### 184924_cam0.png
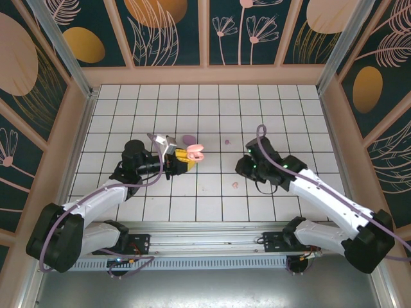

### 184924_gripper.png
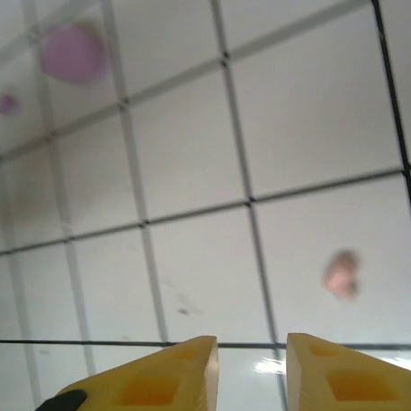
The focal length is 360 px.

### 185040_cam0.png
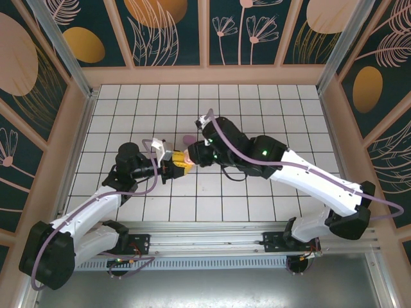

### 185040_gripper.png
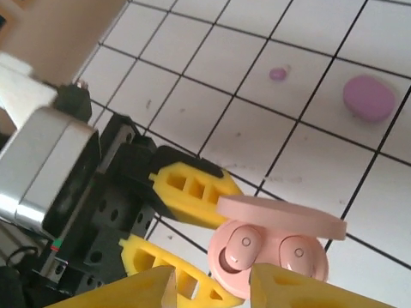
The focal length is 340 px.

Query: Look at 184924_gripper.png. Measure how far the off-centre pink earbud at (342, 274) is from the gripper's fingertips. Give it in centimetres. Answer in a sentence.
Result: The Euclidean distance from the gripper fingertips to the off-centre pink earbud at (342, 274) is 14 centimeters.
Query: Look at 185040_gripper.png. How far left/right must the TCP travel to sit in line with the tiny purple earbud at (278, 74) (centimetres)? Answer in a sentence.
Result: With respect to the gripper tips, the lateral displacement of the tiny purple earbud at (278, 74) is 9 centimeters right.
